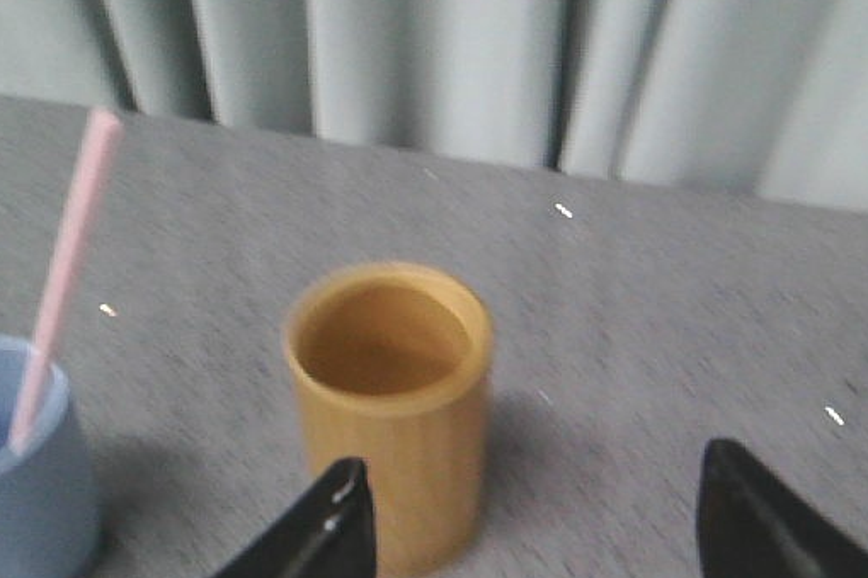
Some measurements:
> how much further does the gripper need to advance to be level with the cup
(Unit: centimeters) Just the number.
16.8
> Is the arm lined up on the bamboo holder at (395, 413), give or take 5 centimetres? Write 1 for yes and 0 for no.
0
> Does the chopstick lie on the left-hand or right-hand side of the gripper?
left
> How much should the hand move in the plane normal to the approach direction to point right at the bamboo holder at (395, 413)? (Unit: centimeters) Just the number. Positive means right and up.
-5.2, -7.7
